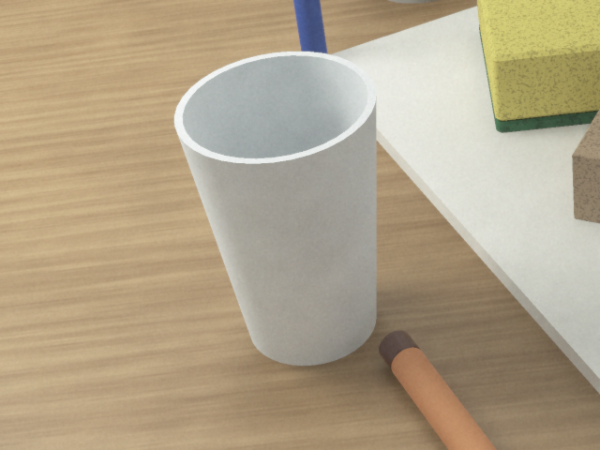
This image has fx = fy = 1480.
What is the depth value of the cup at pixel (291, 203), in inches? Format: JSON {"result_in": 20.5}
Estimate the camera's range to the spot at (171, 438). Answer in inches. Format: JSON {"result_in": 21.9}
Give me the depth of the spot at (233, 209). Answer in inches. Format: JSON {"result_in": 20.8}
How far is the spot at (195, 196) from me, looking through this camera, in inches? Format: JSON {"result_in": 26.8}
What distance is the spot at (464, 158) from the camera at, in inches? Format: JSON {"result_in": 26.1}
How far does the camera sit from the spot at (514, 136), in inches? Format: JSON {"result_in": 26.4}
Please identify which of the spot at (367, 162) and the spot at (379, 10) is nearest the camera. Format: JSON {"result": "spot at (367, 162)"}
